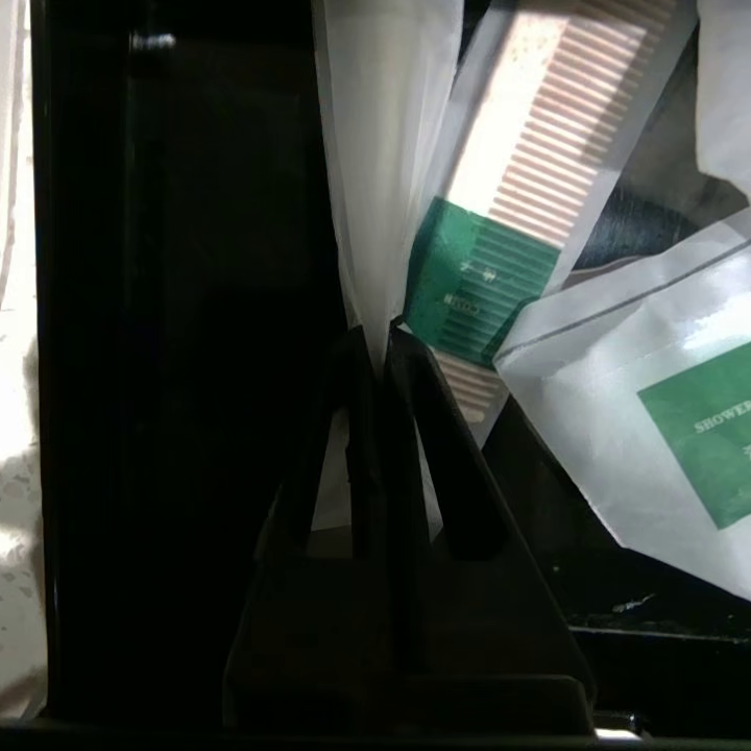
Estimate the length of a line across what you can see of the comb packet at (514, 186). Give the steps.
True span ≈ 3.6 cm
Edges: (437, 148), (593, 225)
Span in the image = √((593 - 437)² + (225 - 148)²) = 174 px
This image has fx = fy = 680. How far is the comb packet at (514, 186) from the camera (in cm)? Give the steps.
Depth = focal length · true span / span in the image = 680 · 3.6 / 174 = 14.1 cm
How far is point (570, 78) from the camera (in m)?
0.130
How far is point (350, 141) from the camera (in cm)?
13.6
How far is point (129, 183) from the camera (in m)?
0.144
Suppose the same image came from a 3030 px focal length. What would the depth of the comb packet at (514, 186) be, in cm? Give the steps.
Depth = focal length · true span / span in the image = 3030 · 3.6 / 174 = 62.7 cm
